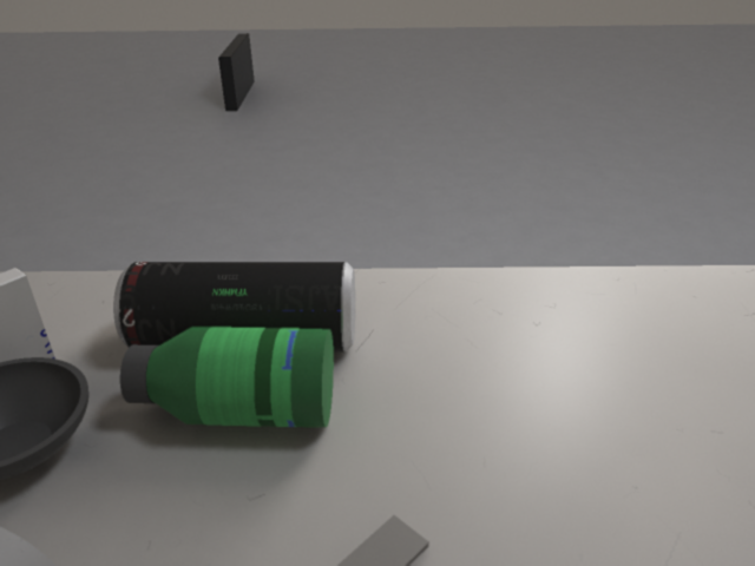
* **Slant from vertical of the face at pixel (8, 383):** 35°
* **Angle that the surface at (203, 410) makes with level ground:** 86°
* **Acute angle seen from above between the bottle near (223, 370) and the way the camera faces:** 87°
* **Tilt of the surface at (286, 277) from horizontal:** 17°
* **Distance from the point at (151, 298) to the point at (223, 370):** 3.1 in
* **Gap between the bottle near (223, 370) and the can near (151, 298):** 0.4 in
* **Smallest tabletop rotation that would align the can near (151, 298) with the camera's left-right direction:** 1°
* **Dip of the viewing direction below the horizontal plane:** 32°
